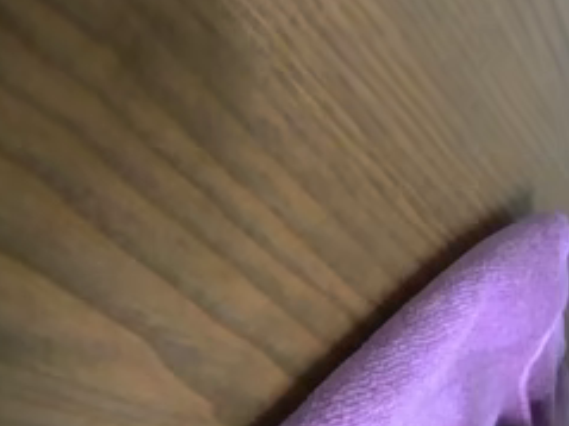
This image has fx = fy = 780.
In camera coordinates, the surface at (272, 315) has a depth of 223 millimetres.
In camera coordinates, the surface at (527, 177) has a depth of 343 millimetres.
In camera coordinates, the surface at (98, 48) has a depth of 171 millimetres.
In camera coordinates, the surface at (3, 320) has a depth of 160 millimetres.
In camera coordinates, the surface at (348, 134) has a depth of 240 millimetres.
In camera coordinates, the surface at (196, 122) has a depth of 194 millimetres.
